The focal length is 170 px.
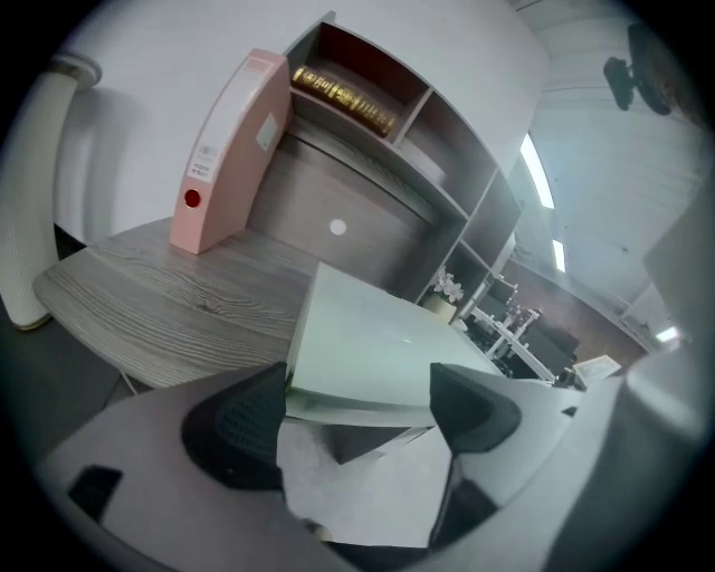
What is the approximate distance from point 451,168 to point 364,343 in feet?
2.133

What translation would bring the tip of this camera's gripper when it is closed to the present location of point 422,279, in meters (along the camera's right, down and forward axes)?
(0.196, -0.073, 0.423)

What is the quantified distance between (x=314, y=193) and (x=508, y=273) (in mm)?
5580

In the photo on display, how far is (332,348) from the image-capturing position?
0.108 metres

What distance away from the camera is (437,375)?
0.075m

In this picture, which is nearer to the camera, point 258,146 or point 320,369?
point 320,369

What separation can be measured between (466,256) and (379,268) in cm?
36.6

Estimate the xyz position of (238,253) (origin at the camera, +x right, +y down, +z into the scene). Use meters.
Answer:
(-0.235, -0.064, 0.282)

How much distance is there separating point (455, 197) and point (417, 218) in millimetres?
162

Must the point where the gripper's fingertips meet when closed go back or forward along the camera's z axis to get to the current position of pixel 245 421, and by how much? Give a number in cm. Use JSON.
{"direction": "back", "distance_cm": 6.5}

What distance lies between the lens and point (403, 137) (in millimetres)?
398

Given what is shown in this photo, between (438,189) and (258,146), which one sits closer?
(258,146)

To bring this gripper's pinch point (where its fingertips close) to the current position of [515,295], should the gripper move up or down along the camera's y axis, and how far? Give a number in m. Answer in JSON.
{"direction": "down", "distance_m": 0.085}

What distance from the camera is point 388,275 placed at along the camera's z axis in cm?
62.1

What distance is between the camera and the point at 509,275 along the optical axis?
3871mm

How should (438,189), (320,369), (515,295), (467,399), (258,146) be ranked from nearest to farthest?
(467,399)
(320,369)
(258,146)
(438,189)
(515,295)

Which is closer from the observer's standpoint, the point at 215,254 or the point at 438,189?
the point at 215,254

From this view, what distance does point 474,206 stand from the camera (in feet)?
1.409

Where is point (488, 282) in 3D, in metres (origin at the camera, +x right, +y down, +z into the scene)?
(0.926, -0.027, 1.050)

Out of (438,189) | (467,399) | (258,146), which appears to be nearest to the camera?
(467,399)

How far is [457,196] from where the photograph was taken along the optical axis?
1.624ft

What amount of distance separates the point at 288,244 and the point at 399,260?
379 millimetres

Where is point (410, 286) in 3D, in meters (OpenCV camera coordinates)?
(0.174, 0.002, 0.572)

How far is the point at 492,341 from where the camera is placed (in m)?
2.509

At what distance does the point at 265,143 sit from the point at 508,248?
134.1 centimetres

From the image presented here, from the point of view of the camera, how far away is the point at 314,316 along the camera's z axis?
0.403ft

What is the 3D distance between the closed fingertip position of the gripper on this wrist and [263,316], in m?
0.154
